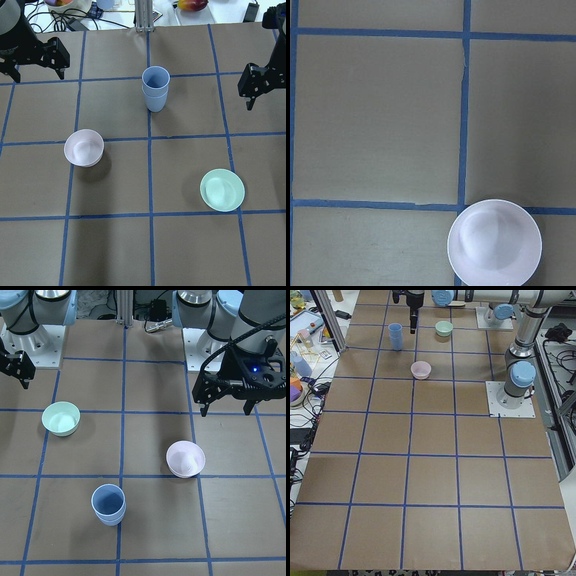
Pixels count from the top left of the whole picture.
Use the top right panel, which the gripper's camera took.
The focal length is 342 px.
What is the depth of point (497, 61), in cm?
47.0
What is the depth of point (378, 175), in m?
0.48
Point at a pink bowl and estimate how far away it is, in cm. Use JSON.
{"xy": [495, 245], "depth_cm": 47.5}
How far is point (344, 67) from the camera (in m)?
0.47
